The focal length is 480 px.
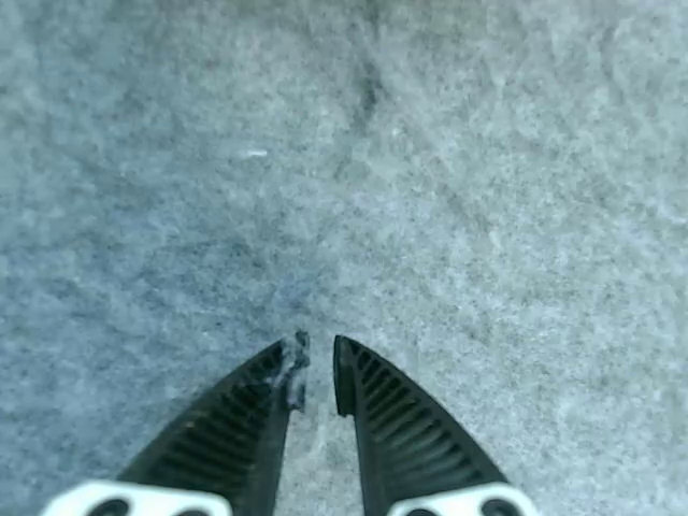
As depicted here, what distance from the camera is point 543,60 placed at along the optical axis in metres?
0.147

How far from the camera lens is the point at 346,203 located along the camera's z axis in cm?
13.4

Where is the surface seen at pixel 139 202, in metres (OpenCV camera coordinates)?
(-0.056, -0.014, 0.125)

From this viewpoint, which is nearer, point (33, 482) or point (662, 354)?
point (33, 482)

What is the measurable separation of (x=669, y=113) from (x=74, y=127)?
173 millimetres

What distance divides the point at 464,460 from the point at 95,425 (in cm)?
9.0

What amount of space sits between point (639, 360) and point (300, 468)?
0.339ft

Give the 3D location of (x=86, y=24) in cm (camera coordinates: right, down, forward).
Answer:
(-7.0, -6.1, 12.6)

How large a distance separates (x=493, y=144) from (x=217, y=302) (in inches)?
3.55

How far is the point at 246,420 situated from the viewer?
9.4cm

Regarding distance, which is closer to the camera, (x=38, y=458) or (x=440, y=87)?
(x=38, y=458)

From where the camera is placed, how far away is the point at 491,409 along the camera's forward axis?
137 millimetres

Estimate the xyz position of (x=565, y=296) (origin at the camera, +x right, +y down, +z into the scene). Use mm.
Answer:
(62, 11, 143)

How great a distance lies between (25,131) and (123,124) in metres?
0.023

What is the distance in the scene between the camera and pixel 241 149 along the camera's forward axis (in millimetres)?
131

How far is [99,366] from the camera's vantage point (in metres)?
0.120

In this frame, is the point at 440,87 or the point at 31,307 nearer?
the point at 31,307

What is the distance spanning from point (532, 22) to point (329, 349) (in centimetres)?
11.5

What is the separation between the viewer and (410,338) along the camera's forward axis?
134mm

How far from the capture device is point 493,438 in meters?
0.137

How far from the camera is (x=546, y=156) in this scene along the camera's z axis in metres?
0.145
